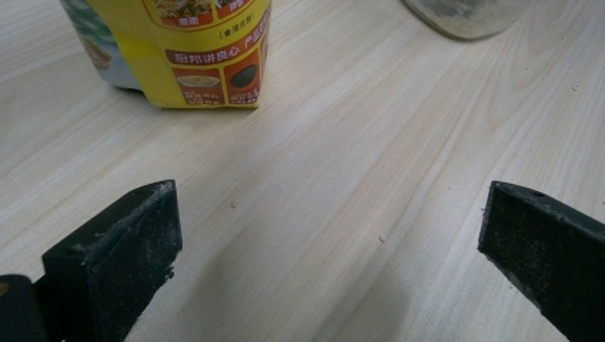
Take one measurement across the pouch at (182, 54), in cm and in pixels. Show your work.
Actual size ≈ 6.7 cm
Endpoints: (89, 54), (266, 54)
Apparent size = 266 − 89 = 177 px
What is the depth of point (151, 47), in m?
0.10
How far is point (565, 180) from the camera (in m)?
0.15
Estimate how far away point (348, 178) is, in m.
0.14
